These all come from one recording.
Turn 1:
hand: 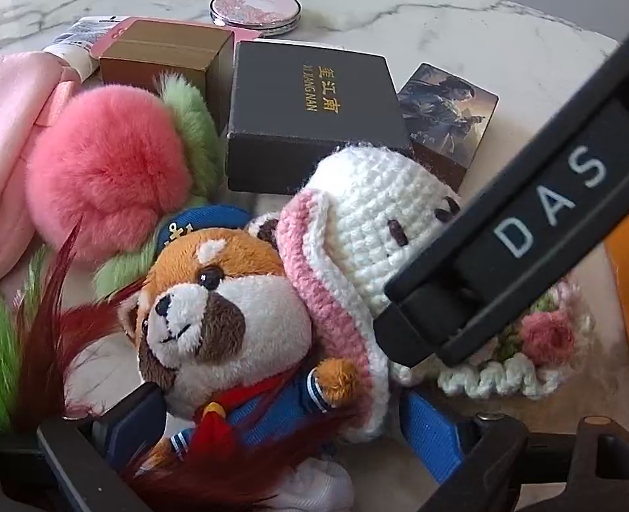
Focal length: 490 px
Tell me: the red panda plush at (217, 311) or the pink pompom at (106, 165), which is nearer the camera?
the red panda plush
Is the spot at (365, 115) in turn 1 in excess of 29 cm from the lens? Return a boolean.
false
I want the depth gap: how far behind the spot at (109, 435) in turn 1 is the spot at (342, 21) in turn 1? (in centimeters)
27.6 cm
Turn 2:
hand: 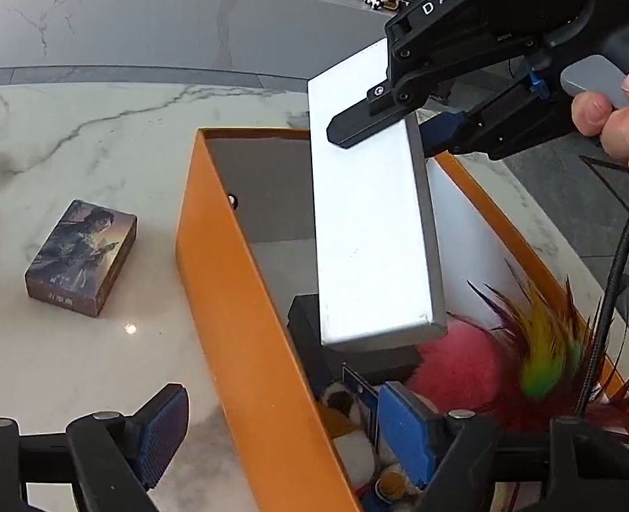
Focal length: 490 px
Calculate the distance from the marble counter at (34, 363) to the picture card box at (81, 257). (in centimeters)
7.8 cm
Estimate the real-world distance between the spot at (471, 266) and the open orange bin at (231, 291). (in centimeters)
18.4 cm
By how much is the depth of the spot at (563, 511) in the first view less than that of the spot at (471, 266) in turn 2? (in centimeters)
28.9 cm
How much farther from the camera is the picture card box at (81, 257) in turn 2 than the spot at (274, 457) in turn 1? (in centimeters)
19.1 cm
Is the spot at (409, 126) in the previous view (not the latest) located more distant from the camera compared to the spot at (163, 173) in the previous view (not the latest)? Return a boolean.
true
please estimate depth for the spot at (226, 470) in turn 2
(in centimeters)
26.6 cm
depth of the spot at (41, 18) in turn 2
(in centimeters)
109.4 cm
